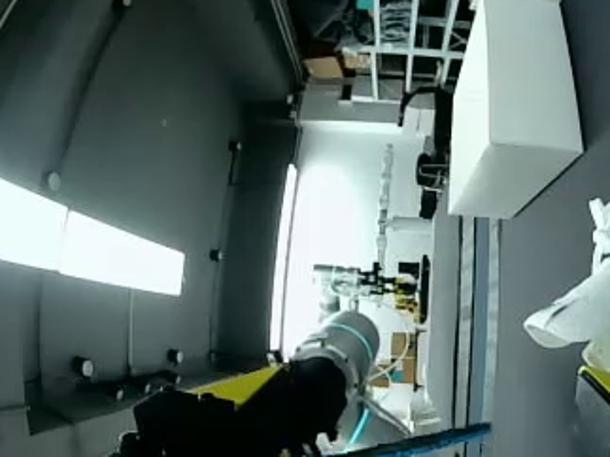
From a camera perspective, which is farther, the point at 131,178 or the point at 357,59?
the point at 357,59

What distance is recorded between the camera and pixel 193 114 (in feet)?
13.795

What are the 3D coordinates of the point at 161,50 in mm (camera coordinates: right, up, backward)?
(-1511, 1652, -3424)

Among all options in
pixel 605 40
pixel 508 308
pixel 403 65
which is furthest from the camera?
pixel 403 65

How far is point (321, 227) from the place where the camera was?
4.899 meters

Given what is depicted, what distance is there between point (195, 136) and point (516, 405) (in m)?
4.260

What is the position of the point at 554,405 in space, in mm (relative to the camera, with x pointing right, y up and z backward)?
(356, -276, -468)

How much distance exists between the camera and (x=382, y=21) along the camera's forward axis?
11.412 feet

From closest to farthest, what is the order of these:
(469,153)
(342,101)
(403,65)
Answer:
(469,153)
(403,65)
(342,101)

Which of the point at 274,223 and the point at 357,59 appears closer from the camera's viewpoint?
the point at 357,59

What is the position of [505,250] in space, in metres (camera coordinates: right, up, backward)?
(0.457, -0.052, -0.829)

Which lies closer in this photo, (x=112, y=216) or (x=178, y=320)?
(x=112, y=216)

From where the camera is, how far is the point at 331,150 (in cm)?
511.1

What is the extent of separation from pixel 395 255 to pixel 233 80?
3068mm

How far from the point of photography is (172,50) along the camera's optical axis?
359.1cm

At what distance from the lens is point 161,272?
95.97 inches

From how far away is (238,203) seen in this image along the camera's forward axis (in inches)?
207.81

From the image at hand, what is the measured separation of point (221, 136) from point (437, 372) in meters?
3.921

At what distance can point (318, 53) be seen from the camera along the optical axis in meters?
4.755

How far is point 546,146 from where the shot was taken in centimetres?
44.6

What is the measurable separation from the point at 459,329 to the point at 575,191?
1.061 m

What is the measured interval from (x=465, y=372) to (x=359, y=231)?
3.518m

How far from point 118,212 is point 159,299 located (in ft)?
3.500
